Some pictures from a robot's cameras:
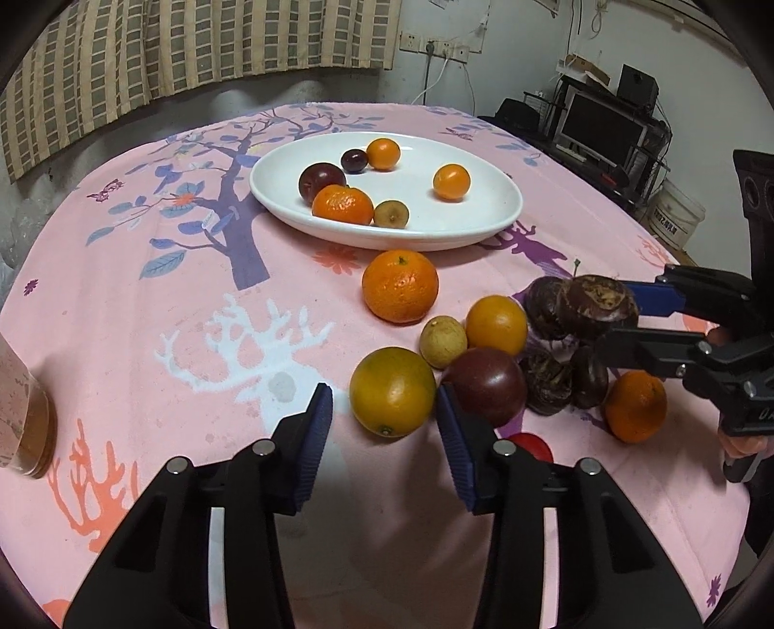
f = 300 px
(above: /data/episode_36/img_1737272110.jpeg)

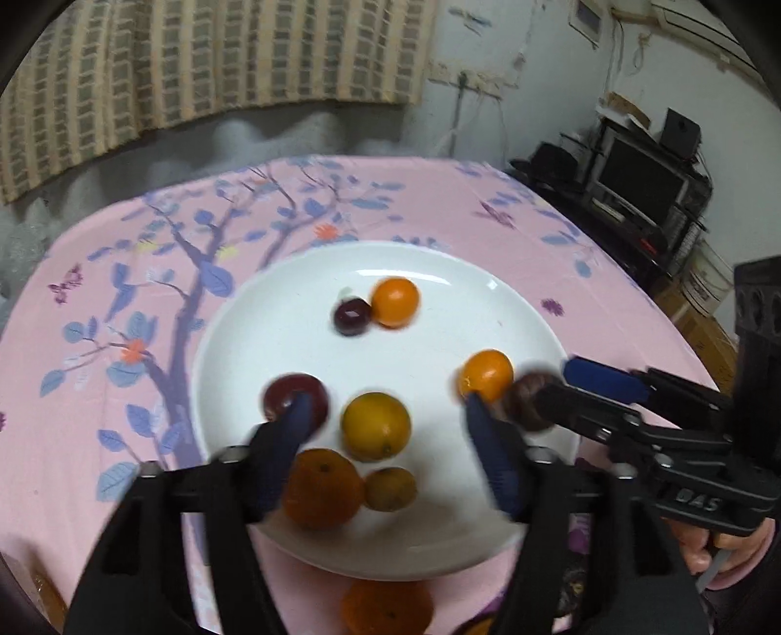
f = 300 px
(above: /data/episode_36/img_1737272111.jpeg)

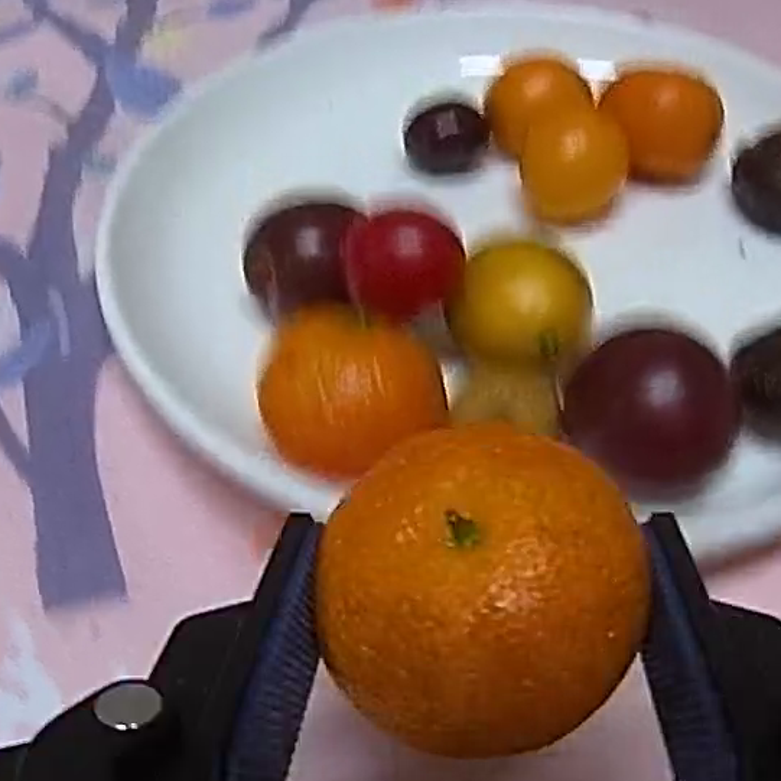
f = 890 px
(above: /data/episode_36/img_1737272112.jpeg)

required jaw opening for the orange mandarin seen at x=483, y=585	0.042m
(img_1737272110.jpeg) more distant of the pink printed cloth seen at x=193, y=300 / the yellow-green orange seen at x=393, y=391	The pink printed cloth
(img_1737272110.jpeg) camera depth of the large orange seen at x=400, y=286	0.156m
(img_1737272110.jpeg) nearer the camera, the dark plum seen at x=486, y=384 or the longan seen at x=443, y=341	The dark plum
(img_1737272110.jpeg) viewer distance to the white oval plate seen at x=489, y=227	0.187m
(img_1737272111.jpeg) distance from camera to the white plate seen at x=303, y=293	0.238m
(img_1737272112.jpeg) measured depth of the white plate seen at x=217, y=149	0.289m
